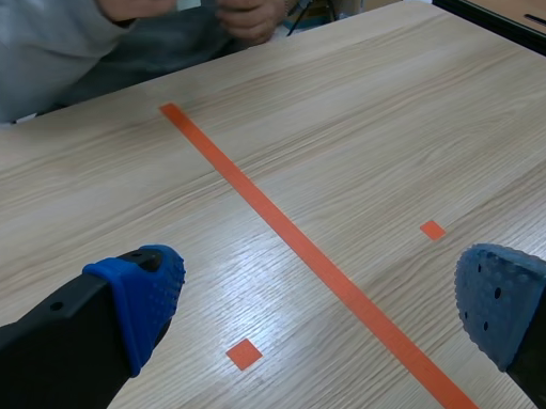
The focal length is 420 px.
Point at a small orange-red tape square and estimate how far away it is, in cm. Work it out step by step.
Location: (244, 355)
Opposite edges: (234, 362), (254, 346)
Span in pixels = √((254 - 234)² + (362 - 346)²) = 26 px
Actual span ≈ 1.9 cm
Distance = focal length · actual span / span in pixels = 420 · 1.9 / 26 = 30.7 cm
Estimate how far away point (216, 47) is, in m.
0.61
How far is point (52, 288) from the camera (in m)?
0.34
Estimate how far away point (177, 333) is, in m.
0.33
